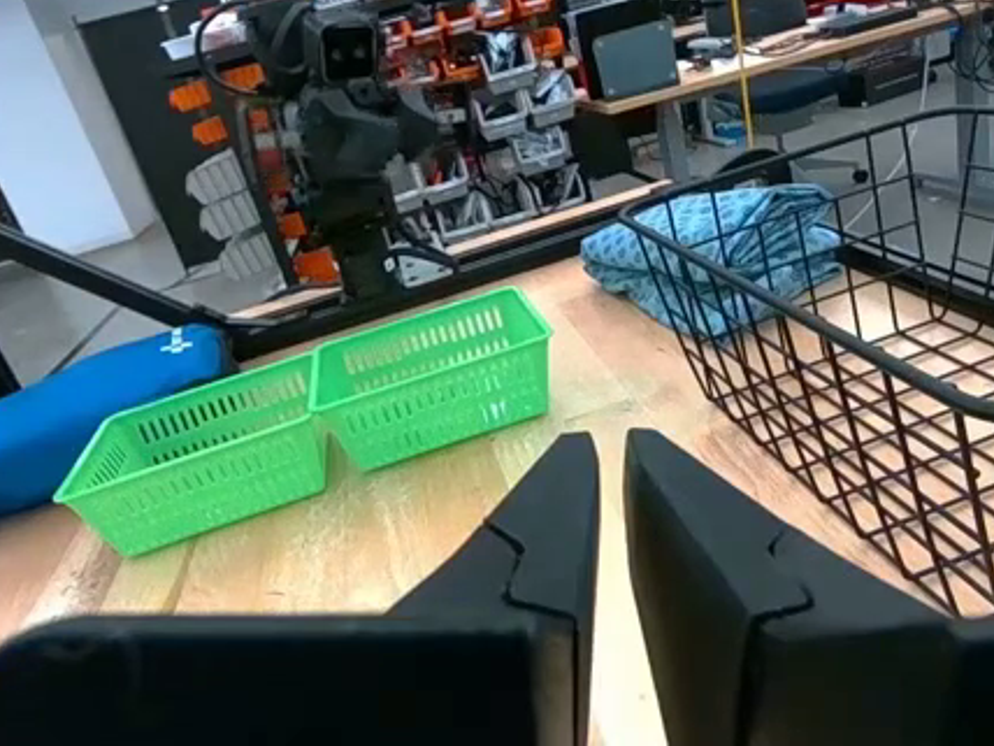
<question>Ignore everything else; how wide is the basket at x=198, y=458, in mm? Number only.</question>
<answer>144</answer>
<question>What is the depth value of the basket at x=198, y=458, in mm? Number only.</question>
<answer>424</answer>
